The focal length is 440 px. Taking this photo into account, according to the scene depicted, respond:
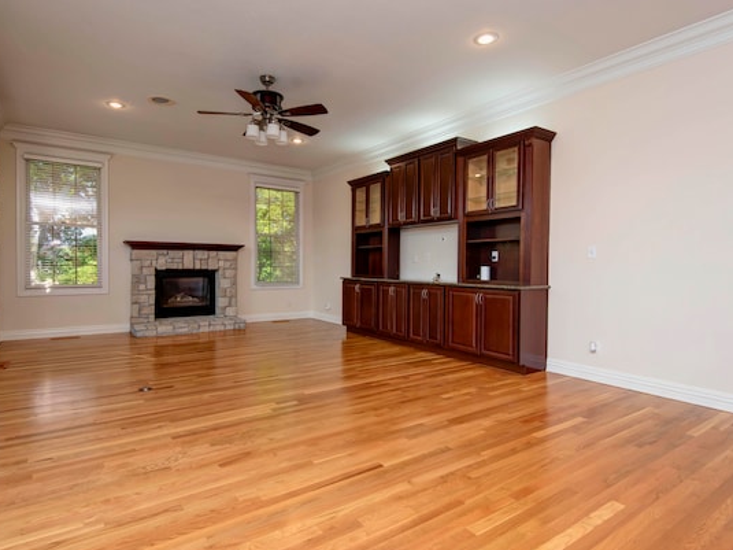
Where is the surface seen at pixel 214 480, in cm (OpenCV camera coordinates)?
(-75, 102, 218)

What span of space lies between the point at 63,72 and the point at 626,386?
19.8 feet

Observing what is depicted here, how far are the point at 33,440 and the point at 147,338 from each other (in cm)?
378

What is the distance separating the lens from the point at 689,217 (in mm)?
3620

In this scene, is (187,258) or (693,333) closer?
(693,333)

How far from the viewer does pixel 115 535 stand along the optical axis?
5.65 ft

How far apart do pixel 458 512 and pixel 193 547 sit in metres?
1.08

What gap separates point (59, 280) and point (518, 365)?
6.33m

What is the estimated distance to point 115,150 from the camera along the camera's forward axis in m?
6.66

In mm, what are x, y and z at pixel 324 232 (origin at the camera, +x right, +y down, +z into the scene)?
(-818, -812, 8427)

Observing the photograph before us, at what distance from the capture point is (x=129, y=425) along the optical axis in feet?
9.52

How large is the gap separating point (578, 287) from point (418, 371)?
177 centimetres

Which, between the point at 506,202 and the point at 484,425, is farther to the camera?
the point at 506,202

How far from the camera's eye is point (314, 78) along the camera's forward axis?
14.4 ft

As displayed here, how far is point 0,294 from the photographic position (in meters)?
5.90

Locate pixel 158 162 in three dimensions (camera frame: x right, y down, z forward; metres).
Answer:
(-3.37, -1.81, 7.05)

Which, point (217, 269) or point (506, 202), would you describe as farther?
point (217, 269)

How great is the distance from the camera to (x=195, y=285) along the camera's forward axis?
293 inches

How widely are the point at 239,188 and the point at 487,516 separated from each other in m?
7.03

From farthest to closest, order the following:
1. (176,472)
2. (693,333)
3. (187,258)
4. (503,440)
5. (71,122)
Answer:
(187,258), (71,122), (693,333), (503,440), (176,472)

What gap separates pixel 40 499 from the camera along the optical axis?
1.97m

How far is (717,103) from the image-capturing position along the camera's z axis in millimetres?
3485

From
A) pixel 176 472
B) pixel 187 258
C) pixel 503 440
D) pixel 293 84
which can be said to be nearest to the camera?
pixel 176 472
